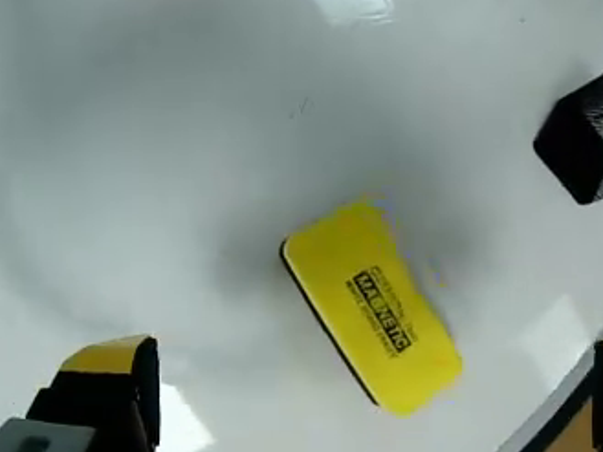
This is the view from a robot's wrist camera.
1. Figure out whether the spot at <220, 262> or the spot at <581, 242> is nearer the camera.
The spot at <220, 262>.
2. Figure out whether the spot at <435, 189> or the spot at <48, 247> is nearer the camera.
The spot at <48, 247>.
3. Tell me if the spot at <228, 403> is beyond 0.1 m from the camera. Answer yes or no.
Yes.
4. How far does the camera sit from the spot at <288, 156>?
~0.214 m.
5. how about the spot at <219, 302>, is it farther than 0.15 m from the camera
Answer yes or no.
Yes.
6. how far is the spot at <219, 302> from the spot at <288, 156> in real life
~0.088 m.
